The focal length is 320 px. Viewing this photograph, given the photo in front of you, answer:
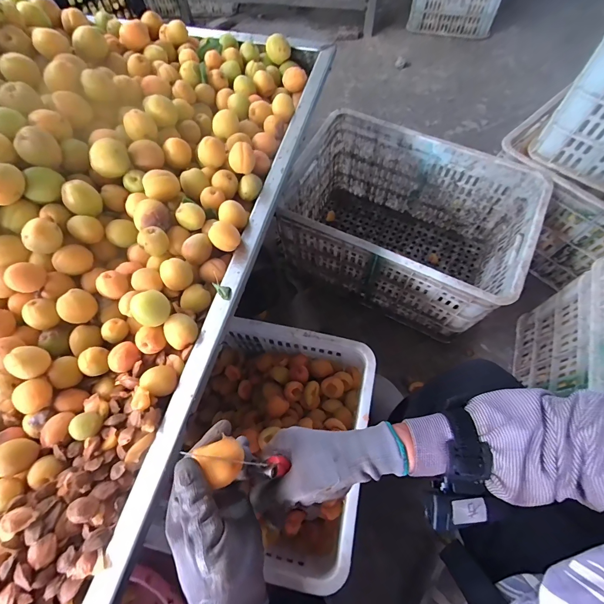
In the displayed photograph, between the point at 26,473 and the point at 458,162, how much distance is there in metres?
0.938

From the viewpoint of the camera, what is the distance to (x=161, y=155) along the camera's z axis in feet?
1.557

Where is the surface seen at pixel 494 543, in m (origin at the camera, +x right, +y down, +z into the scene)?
(0.233, 0.291, 0.392)

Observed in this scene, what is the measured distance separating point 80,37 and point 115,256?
374 mm

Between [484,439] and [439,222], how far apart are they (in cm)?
80.8

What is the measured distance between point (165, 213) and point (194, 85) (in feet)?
0.939

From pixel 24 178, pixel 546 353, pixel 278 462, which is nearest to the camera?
pixel 278 462

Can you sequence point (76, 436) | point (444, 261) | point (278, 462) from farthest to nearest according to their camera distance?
point (444, 261)
point (76, 436)
point (278, 462)

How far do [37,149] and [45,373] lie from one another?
27.7 centimetres

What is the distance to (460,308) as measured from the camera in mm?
678

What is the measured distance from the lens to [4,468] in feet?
1.048

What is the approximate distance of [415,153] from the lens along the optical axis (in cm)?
81.6

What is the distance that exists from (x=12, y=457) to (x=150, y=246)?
10.18 inches

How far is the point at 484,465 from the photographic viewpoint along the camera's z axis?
0.916ft

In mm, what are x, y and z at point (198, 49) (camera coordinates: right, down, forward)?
(-195, -477, 613)

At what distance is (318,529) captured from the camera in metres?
0.530

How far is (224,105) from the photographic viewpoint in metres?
0.573

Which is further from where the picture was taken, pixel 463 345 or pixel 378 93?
pixel 378 93

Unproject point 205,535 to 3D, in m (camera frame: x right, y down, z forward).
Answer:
(-0.071, 0.173, 0.240)

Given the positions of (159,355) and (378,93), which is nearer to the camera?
(159,355)

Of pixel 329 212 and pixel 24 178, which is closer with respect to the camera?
pixel 24 178

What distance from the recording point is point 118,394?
0.363 meters

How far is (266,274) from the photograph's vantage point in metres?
0.790
